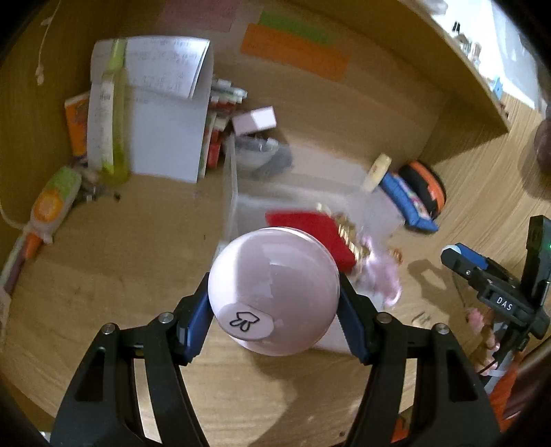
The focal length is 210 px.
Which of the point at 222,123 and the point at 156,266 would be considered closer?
the point at 156,266

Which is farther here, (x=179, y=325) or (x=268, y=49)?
(x=268, y=49)

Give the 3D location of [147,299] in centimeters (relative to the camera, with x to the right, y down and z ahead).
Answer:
(-12.6, 7.5, 17.1)

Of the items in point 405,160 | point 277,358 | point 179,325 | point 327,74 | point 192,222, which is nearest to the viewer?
point 179,325

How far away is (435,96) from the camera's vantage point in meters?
0.356

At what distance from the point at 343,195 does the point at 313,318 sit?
0.378 metres

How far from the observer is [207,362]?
149mm

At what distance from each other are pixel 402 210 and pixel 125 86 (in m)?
0.553

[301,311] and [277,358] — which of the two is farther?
[277,358]

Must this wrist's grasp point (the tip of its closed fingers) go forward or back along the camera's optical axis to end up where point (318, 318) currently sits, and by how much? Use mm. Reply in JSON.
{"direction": "back", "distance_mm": 45}

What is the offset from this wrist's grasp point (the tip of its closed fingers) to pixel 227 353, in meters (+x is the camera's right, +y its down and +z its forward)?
(-0.043, 0.082, 0.031)

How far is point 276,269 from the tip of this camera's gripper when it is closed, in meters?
0.049

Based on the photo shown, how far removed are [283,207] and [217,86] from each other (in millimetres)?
229

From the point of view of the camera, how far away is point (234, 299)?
82mm

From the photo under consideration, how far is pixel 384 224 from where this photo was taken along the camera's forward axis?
28.2cm

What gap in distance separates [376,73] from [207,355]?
21.71 inches

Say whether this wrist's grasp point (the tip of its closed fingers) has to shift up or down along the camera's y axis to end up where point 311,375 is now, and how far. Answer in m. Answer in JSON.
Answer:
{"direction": "down", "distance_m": 0.112}

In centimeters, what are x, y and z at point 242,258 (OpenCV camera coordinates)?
(-1.4, 1.5, 8.8)

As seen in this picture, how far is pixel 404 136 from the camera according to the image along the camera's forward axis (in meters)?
0.442

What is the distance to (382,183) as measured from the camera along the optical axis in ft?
1.545

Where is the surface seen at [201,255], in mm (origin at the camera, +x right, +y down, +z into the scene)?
(-84, 36, 229)

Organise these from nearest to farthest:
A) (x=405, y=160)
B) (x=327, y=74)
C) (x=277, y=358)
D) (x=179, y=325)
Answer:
(x=179, y=325) → (x=277, y=358) → (x=327, y=74) → (x=405, y=160)

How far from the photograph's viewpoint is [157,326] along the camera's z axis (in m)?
0.067

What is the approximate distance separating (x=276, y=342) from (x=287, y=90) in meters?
0.411

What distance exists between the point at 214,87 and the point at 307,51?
19.4 cm

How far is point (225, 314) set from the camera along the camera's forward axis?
3.14 inches

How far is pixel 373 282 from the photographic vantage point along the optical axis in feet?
0.667
